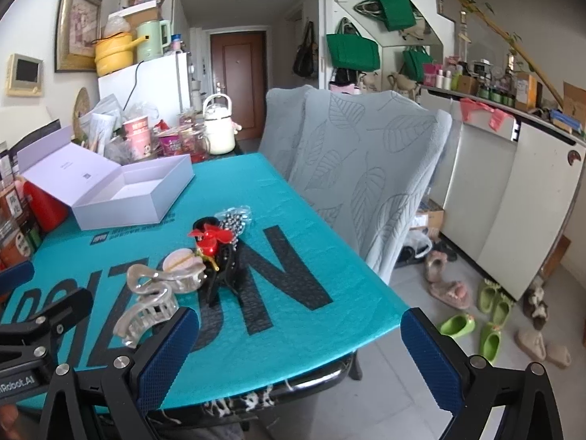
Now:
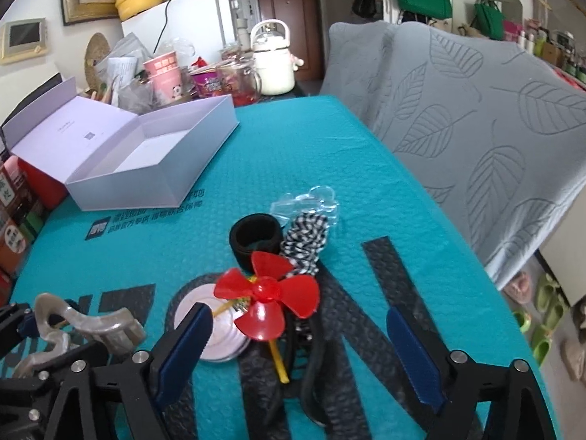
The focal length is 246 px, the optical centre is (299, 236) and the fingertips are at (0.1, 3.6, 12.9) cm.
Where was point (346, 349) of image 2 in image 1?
[252, 272]
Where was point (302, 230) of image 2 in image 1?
[228, 219]
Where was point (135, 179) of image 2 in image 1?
[132, 203]
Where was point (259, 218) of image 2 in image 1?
[207, 219]
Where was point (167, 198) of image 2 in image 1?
[153, 216]
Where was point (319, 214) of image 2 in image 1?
[238, 213]
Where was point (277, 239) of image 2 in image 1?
[216, 225]
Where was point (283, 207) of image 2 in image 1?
[221, 214]
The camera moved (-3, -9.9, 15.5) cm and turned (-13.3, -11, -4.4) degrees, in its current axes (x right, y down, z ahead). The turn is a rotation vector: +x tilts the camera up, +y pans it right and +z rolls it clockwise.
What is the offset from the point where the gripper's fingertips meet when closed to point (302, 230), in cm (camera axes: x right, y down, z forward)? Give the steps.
In image 1: (228, 219)
Lens distortion: small
With the camera's turn undone = (228, 219) rotated by (13.3, 11, 4.4) degrees = (279, 157)
Disparity in y = 157 - 230 = -73 px
Pixels from centre = 157 - 236 = -79 px
Depth = (focal length * move down - pixels from centre * move ahead) / disparity = (246 * (-9.9) - (-79) * 15.5) / (-73) = (-2435.4 - (-1224.5)) / (-73) = -1210.9 / (-73) = 16.6 cm
Right of the camera = (x - centre x) * depth / focal length = (302 - 299) * 16.6 / 246 = 0.2 cm
Down from the camera = (y - centre y) * depth / focal length = (230 - 236) * 16.6 / 246 = -0.4 cm
Offset = (right, down, depth) - fingertips = (0.2, -0.4, 16.6) - (0.1, 3.6, 12.9) = (0.1, -4.0, 3.7) cm
Would the fingertips close on that exact spot? no
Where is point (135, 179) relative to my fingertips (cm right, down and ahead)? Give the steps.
In image 1: (132, 203)
Lens distortion: too large to triangulate
Estimated depth: about 22.4 cm
Right of the camera: about -18.2 cm
Down from the camera: about -6.3 cm
Offset = (right, down, depth) - fingertips = (-18.2, -6.3, 22.4) - (0.1, 3.6, 12.9) = (-18.3, -9.9, 9.5) cm
Would the fingertips close on that exact spot? no
